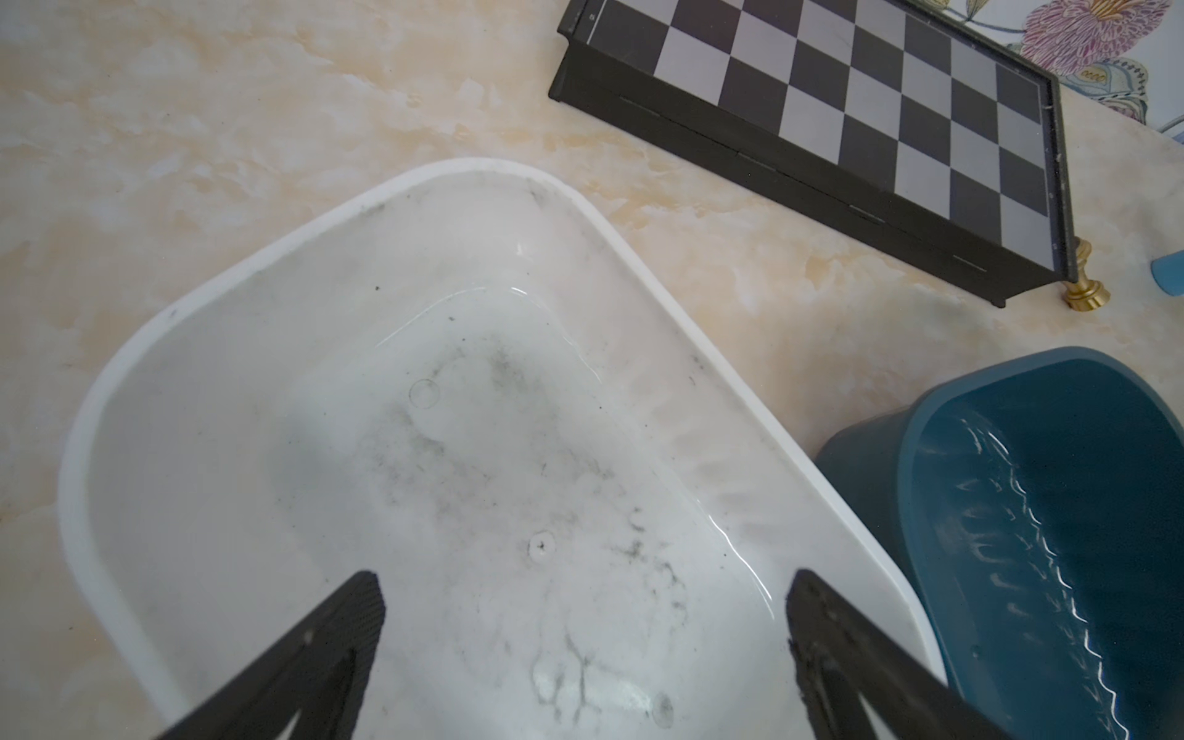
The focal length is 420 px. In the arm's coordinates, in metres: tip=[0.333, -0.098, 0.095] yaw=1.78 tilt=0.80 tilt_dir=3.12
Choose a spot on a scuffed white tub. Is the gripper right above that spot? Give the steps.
Scuffed white tub: pixel (438, 399)
Going straight down, the gripper lands at: (543, 552)
Gap right in the picture ≈ -0.048 m
Gap up in the picture ≈ 0.059 m
Picture right, in the arm's axes = (cos(yaw), sin(yaw)) = (cos(1.78), sin(1.78)) = (-0.208, 0.978)
Picture up, in the arm's axes = (-sin(yaw), cos(yaw)) = (-0.978, -0.208)
Move = gap right · picture right + gap up · picture up = -0.048 · (-0.208, 0.978) + 0.059 · (-0.978, -0.208) = (-0.048, -0.059) m
New position = tip + move = (0.333, -0.098) + (-0.048, -0.059) = (0.285, -0.157) m
Distance to move = √((-0.048)² + (-0.059)²) = 0.076 m
Lined up (within 0.02 m)? 0.076 ≥ 0.02, so no
